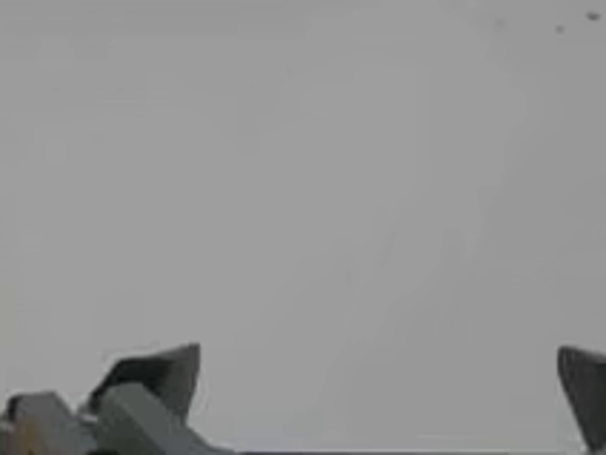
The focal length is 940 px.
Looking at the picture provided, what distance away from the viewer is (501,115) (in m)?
0.424

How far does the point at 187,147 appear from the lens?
0.440m

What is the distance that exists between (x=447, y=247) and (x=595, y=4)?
0.679 feet

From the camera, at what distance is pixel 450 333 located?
0.330 m

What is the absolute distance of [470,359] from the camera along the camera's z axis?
32.0cm

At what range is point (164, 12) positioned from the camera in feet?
1.801

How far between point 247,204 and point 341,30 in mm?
151

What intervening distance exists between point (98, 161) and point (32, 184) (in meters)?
0.031

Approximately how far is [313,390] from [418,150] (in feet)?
0.453

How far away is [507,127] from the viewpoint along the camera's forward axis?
418 millimetres

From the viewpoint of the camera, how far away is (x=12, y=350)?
353 mm

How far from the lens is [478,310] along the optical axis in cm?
33.7

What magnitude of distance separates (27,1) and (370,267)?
338mm

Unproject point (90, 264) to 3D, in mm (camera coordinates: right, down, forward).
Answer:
(-86, 14, 385)

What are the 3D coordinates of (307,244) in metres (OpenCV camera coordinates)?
(0.002, 0.006, 0.375)

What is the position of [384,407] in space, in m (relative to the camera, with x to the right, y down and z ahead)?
(0.027, 0.058, 0.310)

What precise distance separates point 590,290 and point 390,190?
9.7 cm

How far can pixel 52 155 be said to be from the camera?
17.68 inches
